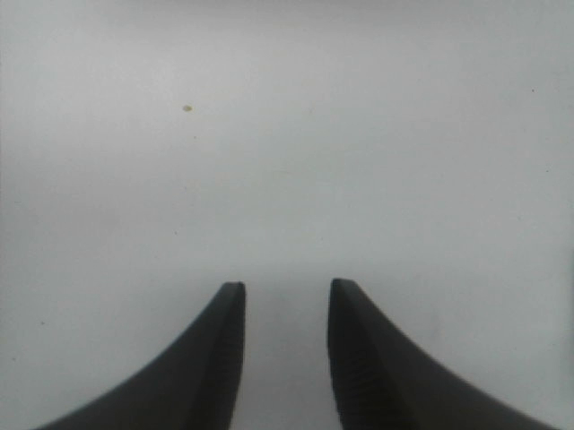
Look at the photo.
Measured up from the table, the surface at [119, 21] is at zero centimetres.
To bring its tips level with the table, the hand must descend twelve centimetres.
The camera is twenty-four centimetres above the table.
